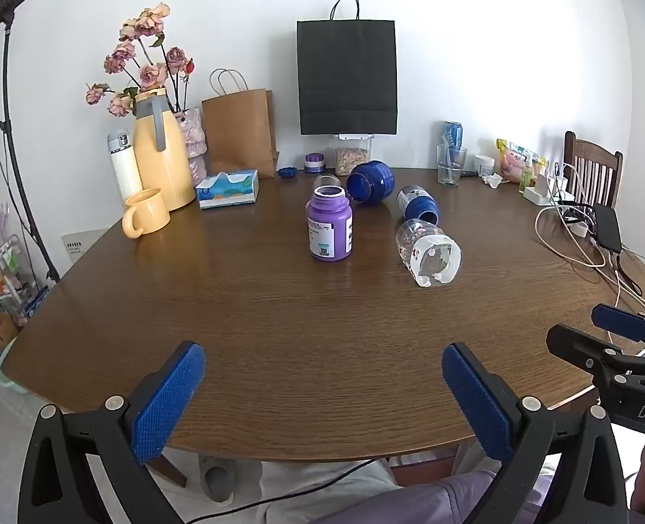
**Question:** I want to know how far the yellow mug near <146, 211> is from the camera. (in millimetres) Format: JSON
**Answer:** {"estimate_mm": 499}

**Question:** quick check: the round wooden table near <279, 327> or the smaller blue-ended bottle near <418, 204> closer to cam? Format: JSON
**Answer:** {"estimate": "round wooden table"}

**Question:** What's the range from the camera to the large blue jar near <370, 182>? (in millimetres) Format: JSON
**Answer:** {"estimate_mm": 531}

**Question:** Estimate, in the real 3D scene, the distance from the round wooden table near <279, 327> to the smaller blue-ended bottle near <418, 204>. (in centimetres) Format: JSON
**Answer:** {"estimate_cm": 30.5}

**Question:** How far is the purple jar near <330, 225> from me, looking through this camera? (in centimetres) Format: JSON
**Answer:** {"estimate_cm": 37.6}

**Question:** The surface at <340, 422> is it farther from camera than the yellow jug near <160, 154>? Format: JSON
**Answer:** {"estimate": false}

